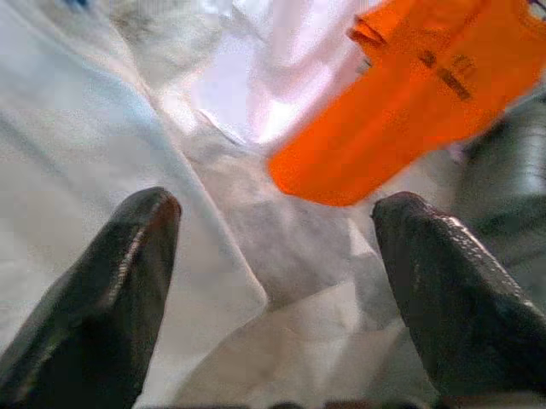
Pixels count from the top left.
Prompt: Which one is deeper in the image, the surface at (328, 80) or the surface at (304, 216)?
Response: surface at (304, 216)

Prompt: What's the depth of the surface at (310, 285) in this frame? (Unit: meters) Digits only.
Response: 0.965

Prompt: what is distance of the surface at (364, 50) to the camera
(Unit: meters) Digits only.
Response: 0.671

